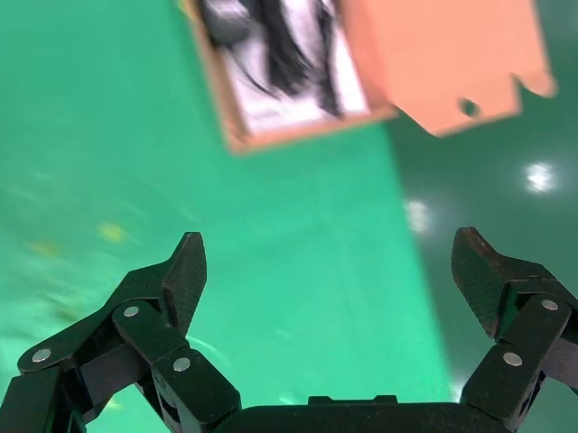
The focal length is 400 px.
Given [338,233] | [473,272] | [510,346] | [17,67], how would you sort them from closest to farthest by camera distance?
[510,346] < [473,272] < [17,67] < [338,233]

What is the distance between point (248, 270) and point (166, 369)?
33.5 cm

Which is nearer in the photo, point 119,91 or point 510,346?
point 510,346

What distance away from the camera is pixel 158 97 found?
39.5 centimetres

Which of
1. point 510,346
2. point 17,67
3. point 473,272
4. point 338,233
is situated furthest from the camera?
point 338,233

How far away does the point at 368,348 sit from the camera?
1.502 ft

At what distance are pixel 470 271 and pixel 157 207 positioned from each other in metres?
0.32

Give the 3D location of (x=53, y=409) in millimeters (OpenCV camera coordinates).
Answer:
(-45, 37, 76)

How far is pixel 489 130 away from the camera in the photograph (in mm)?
486

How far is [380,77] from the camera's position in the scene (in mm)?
434

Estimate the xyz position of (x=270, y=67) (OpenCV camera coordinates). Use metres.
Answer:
(-0.020, -0.163, 0.431)

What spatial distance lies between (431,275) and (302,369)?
19.8 centimetres

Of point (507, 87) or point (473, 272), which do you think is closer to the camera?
point (473, 272)

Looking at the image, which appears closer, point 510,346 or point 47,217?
point 510,346

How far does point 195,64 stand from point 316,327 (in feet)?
1.01

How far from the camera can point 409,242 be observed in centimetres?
48.3

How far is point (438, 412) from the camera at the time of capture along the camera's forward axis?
0.07 m

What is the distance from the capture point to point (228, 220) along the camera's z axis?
1.348 ft

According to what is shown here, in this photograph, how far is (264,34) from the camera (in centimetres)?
42.9

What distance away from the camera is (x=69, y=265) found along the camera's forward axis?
0.36m

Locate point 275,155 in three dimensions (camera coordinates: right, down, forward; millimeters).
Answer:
(-14, -67, 434)

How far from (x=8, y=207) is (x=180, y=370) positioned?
13.62 inches

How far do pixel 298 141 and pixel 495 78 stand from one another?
261 mm
